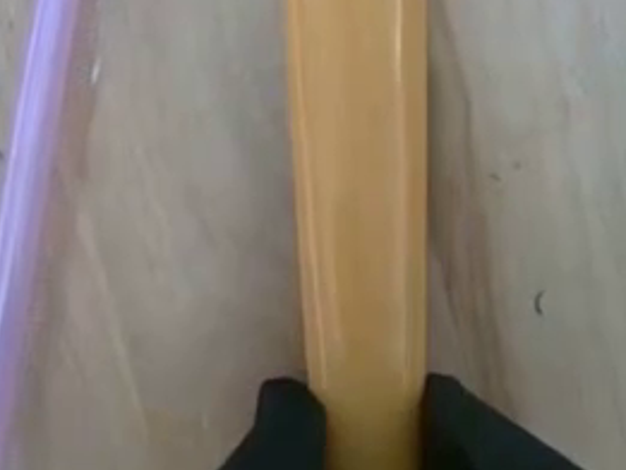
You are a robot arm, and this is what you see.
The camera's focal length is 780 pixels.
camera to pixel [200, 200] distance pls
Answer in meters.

Pixel [200, 200] appears at a camera distance of 0.090 m.

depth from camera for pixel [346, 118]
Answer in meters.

From where the picture was taken, pixel [346, 118] is about 0.086 m away.

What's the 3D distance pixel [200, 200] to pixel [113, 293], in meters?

Taking depth into account, pixel [200, 200] and pixel [113, 293] are 0.015 m apart.

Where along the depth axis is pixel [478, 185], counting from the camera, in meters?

The estimated depth of pixel [478, 185] from the camera is 0.090 m.

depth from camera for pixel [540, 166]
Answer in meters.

Pixel [540, 166] appears at a camera distance of 0.090 m.

